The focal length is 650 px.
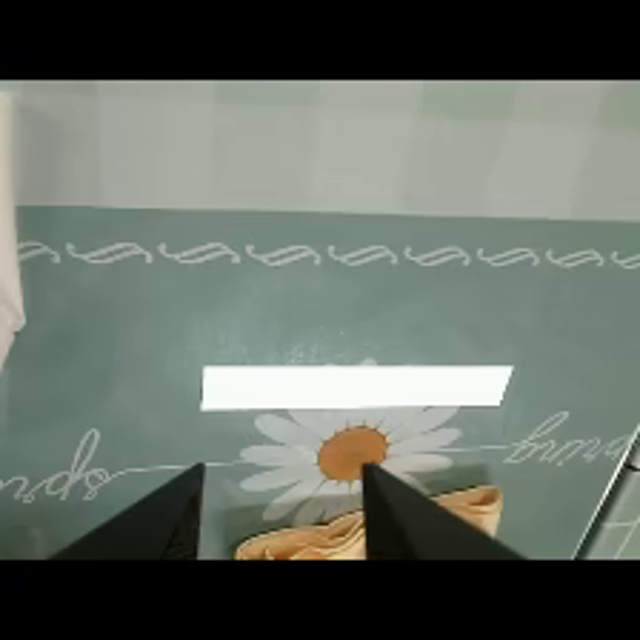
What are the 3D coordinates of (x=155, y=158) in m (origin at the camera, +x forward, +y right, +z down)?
(0.259, -0.048, -0.078)

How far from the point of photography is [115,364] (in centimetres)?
30.7

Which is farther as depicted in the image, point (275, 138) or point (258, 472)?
point (258, 472)

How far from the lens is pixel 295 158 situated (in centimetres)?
27.3

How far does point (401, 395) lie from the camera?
363 millimetres

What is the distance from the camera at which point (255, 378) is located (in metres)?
0.332

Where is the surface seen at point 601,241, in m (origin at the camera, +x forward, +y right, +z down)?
(0.337, 0.166, -0.059)

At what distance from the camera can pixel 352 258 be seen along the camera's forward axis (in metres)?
0.307

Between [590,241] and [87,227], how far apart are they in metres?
0.247

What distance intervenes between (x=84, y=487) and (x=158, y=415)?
0.059 metres

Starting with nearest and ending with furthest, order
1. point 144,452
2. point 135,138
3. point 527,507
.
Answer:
point 135,138, point 144,452, point 527,507

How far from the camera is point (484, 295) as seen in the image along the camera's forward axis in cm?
33.8

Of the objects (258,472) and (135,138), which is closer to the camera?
(135,138)

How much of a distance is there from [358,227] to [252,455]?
139 mm

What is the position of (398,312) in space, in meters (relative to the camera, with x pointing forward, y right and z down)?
(0.331, 0.061, -0.022)

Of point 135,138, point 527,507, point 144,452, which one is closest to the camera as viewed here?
point 135,138

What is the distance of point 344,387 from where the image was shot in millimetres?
350

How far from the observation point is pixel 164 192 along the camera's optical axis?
26.7cm

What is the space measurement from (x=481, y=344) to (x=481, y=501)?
0.387 ft

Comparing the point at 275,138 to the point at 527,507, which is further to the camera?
the point at 527,507

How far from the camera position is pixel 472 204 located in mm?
306

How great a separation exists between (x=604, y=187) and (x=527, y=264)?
0.050 m

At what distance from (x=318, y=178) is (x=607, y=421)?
26.6 centimetres
